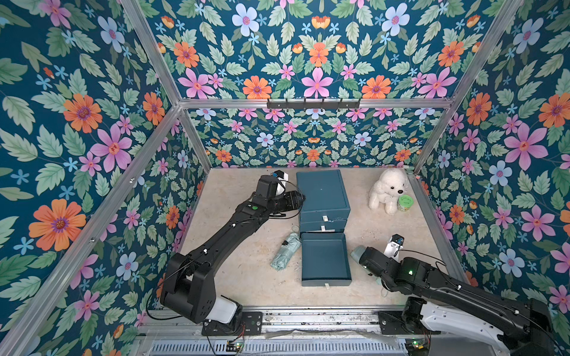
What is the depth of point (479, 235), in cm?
84.4
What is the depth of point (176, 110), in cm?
93.7
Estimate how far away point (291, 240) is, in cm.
89.8
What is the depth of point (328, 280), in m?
0.787
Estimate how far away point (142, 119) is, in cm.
77.1
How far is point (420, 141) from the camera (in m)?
1.125
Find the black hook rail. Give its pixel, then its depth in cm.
(323, 105), 93.6 cm
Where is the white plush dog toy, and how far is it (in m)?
(392, 183), 0.925 m
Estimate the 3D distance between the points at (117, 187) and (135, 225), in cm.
17.2
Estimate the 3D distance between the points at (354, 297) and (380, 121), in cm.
77.9
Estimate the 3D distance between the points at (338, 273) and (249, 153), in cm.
75.6
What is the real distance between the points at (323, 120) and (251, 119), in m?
0.342
